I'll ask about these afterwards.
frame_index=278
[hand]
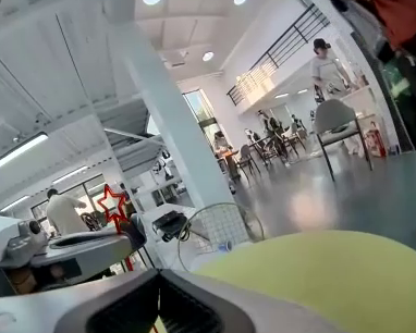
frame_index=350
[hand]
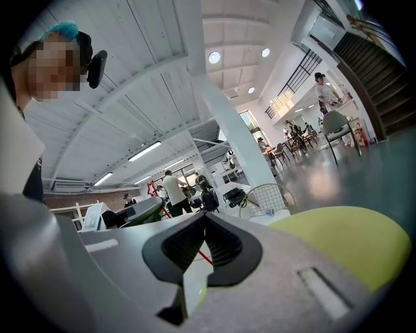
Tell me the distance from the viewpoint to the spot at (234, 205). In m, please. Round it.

Roughly 1.2 m.

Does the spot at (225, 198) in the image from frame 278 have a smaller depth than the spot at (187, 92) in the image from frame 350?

Yes.

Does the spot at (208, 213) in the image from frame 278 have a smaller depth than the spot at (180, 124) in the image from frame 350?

Yes.

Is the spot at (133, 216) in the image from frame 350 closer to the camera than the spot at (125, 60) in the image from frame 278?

Yes.

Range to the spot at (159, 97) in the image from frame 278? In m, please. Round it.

Roughly 1.2 m.

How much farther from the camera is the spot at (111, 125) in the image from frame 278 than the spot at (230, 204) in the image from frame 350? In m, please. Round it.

0.3 m.

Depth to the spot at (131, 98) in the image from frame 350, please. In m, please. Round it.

Roughly 1.3 m.

